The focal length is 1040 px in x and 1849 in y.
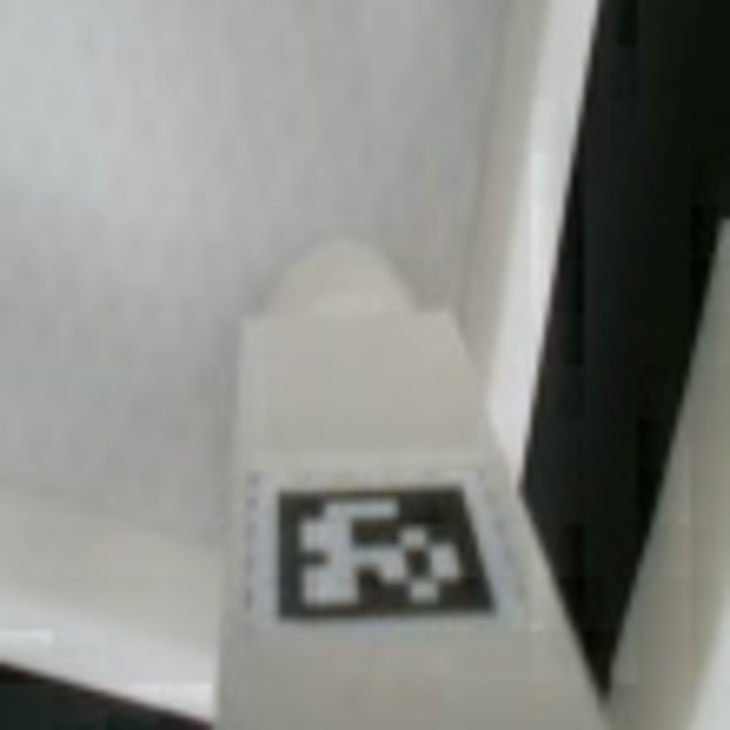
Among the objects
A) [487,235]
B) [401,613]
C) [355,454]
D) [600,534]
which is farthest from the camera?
[600,534]

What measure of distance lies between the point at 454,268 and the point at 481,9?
0.083ft

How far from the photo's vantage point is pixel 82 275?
18.1 centimetres

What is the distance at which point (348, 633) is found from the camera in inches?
3.69

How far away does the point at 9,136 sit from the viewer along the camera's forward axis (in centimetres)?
17.6

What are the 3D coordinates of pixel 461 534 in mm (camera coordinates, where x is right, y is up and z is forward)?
(10, -10, 107)

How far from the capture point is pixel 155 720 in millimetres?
196

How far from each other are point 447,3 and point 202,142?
0.143ft

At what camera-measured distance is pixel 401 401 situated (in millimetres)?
131

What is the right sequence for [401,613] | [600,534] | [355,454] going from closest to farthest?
1. [401,613]
2. [355,454]
3. [600,534]

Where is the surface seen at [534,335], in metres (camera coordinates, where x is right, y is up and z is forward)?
(0.026, 0.002, 0.160)

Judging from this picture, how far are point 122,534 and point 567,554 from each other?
0.082 m

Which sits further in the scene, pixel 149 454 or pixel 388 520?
pixel 149 454

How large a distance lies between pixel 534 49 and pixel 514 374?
1.08 inches

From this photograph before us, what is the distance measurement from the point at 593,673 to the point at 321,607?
117mm

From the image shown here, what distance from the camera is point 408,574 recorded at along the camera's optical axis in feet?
0.331

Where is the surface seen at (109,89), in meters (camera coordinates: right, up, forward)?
(-0.043, 0.026, 0.177)

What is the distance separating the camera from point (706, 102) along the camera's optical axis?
0.187 metres

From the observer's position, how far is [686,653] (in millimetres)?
179

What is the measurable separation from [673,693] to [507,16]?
0.233 ft

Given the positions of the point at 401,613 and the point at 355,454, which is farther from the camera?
the point at 355,454

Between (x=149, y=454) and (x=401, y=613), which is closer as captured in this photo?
(x=401, y=613)

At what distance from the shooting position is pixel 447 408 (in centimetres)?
12.9
